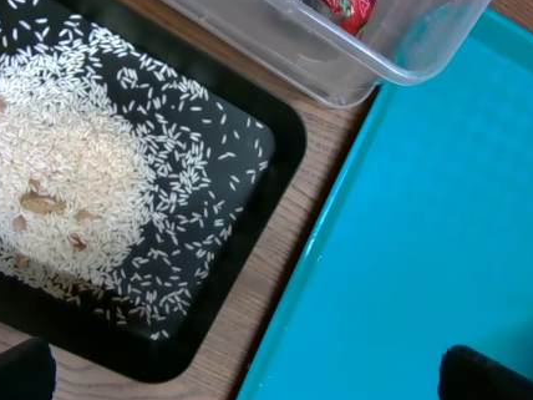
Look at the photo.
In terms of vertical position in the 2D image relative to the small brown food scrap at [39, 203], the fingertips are further down.
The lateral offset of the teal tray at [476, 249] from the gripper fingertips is 17 cm to the right.
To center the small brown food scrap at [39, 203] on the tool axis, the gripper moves 13 cm to the left and 3 cm down.
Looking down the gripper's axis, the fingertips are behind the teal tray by 19 cm.
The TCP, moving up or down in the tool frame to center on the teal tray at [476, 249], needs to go 8 cm down.
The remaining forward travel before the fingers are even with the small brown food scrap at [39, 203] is 16 cm.
